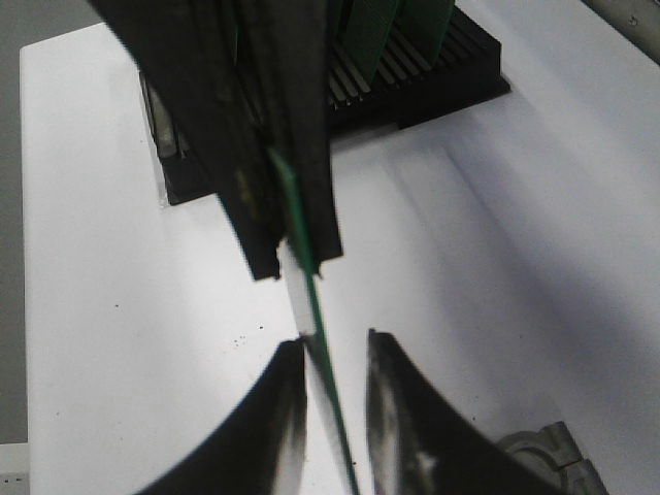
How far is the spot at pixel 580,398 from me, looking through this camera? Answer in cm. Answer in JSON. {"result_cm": 26.4}
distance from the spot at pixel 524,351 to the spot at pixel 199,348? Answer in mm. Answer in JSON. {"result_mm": 184}
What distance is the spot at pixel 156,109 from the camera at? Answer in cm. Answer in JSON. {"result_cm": 37.2}
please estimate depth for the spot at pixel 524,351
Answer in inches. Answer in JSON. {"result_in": 11.0}
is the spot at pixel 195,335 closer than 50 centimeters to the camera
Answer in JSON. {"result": true}
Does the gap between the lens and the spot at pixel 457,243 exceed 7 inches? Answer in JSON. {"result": true}
